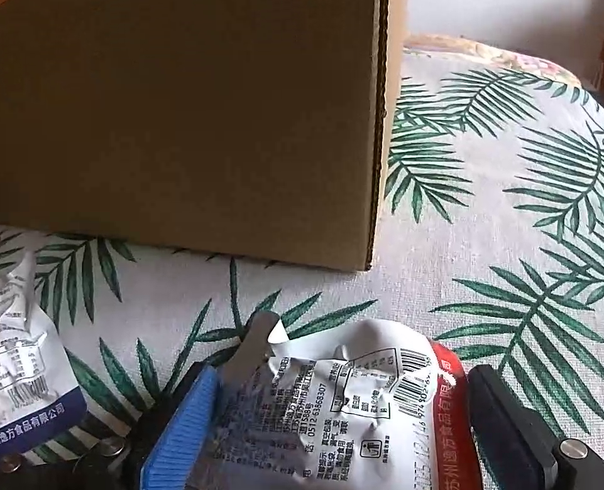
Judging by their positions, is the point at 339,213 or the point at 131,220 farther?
the point at 131,220

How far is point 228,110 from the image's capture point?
10.2cm

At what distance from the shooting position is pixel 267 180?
0.391ft

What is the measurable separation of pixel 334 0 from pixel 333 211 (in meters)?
0.07

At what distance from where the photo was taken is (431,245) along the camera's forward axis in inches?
6.04

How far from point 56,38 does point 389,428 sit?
0.479 feet

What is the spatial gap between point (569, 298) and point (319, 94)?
124 millimetres

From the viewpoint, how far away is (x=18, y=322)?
0.13m

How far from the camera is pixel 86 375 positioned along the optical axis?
125mm

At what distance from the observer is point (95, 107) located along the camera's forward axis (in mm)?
109

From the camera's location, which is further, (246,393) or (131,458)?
(246,393)

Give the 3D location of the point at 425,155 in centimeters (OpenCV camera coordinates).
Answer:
(6.5, -4.8, 19.5)

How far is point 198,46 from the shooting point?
88mm

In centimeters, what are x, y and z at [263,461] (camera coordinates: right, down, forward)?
(-1.1, 5.4, 8.6)

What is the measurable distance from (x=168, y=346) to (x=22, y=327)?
0.219ft

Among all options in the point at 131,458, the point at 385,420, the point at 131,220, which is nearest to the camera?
the point at 131,458

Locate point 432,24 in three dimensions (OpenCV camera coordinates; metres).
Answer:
(0.611, -1.104, 1.606)

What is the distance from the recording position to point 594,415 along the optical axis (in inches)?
3.72

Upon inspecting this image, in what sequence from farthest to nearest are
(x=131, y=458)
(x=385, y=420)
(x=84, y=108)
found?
1. (x=84, y=108)
2. (x=385, y=420)
3. (x=131, y=458)

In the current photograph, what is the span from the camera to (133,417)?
0.373 ft

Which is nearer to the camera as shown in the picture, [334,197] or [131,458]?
[131,458]

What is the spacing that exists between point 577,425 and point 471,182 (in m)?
0.12

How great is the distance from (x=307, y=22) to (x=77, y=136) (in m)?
0.09
